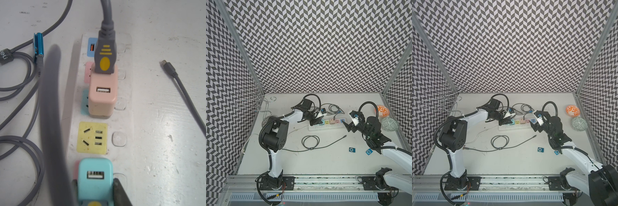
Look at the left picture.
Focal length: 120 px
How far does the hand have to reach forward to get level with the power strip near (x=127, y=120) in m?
0.063m forward.
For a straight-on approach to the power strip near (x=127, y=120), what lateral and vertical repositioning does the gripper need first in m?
Move the gripper 0.046m right and 0.018m up.
